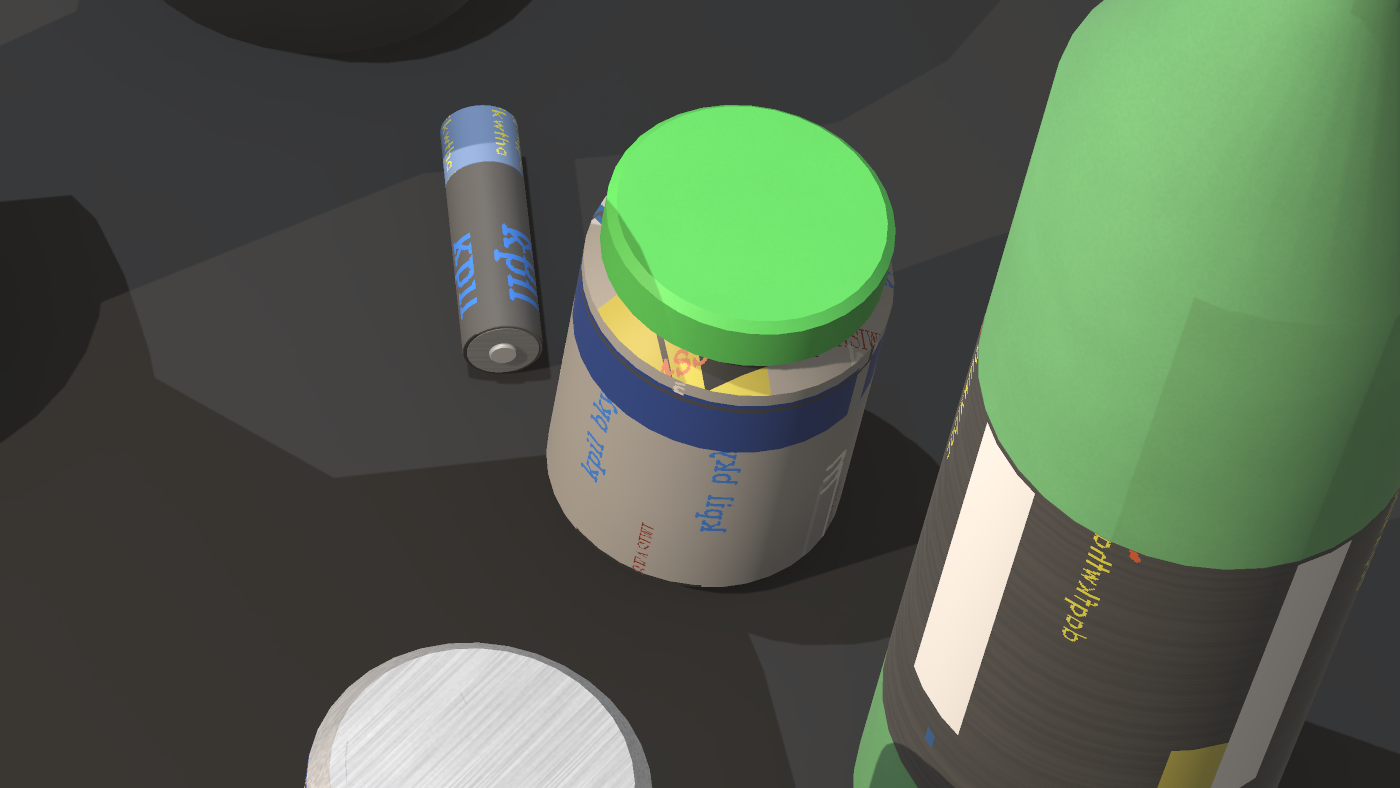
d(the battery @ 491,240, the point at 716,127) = 9.3 centimeters
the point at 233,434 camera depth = 119.1 centimeters
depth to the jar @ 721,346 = 111.1 centimeters
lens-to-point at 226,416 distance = 119.4 centimeters
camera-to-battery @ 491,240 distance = 121.1 centimeters
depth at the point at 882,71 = 128.1 centimeters
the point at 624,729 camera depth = 101.4 centimeters
